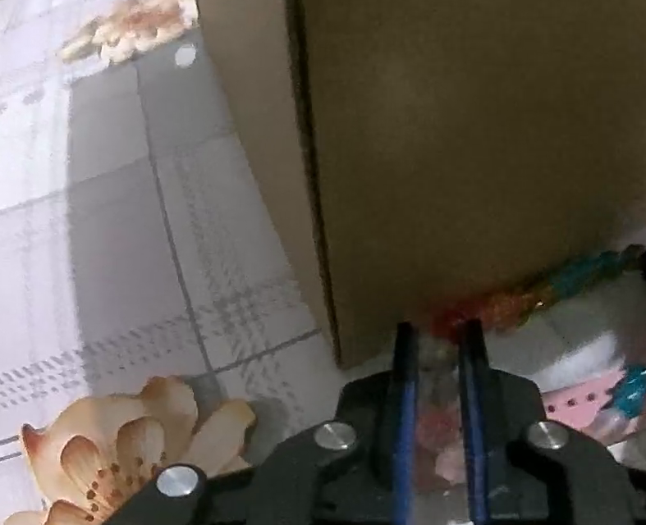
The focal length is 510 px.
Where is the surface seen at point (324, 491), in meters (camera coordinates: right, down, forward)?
(-0.001, 0.036, 0.073)

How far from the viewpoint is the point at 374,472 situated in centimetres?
7.7

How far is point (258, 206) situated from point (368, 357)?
0.070 meters

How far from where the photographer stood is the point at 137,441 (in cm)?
13.4

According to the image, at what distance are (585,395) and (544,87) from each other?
94mm

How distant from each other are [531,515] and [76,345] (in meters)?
0.142

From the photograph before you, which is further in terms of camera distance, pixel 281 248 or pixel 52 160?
pixel 52 160

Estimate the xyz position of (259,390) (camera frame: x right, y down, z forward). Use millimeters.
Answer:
(-19, 37, 143)

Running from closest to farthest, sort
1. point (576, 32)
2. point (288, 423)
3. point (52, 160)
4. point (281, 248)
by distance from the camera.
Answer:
point (576, 32), point (288, 423), point (281, 248), point (52, 160)

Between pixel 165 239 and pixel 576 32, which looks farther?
pixel 165 239

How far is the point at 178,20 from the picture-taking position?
10.37 inches

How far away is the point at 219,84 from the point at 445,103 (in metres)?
0.176

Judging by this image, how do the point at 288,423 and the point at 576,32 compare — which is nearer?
the point at 576,32

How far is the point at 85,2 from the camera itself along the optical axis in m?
0.296

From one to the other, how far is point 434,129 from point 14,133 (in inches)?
9.04

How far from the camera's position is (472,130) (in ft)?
0.257

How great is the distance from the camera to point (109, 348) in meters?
0.151

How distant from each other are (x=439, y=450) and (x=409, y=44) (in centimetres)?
10.2

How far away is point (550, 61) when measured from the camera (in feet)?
0.226

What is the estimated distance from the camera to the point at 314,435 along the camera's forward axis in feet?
0.268

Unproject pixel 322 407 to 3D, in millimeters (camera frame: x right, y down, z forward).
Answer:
(-1, 41, 138)

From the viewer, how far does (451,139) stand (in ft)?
0.257

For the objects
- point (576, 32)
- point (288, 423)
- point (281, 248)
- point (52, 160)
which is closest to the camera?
point (576, 32)
